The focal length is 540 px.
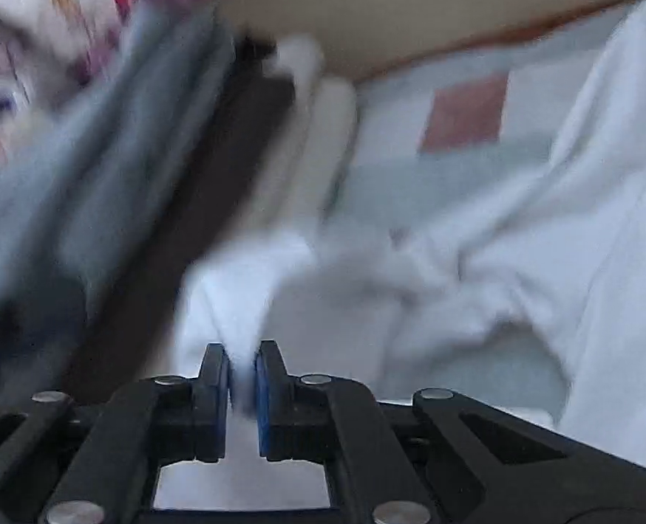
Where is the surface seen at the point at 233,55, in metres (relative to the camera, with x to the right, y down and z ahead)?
(-0.057, -0.137, 0.345)

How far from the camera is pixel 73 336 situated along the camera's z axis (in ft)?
0.87

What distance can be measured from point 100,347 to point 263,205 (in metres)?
0.14

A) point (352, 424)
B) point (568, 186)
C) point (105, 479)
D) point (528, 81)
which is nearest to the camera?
point (105, 479)

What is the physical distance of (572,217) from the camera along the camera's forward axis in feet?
0.85

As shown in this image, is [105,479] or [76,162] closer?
[105,479]

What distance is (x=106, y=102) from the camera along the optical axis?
0.965ft

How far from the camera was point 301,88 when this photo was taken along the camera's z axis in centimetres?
39.1

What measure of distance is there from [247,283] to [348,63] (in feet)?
1.12

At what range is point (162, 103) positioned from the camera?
30.5 centimetres

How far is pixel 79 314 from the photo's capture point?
0.871 feet

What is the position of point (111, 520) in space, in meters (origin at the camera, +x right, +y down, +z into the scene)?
(-0.023, 0.030, 0.054)

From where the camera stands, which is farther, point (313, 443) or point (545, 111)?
point (545, 111)

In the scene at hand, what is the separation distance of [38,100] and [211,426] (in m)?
0.62

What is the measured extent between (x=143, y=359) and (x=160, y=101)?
150 millimetres

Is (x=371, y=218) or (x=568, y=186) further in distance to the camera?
(x=371, y=218)

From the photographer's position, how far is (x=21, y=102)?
569 millimetres

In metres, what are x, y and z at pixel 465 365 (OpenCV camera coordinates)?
(0.068, 0.049, 0.253)

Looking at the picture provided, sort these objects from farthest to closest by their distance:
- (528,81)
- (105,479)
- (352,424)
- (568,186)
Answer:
(528,81)
(568,186)
(352,424)
(105,479)

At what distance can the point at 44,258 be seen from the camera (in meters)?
0.27

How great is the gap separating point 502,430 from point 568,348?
160 millimetres

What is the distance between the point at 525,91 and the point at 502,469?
31.1 centimetres

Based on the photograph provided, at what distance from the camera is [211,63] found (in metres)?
0.33
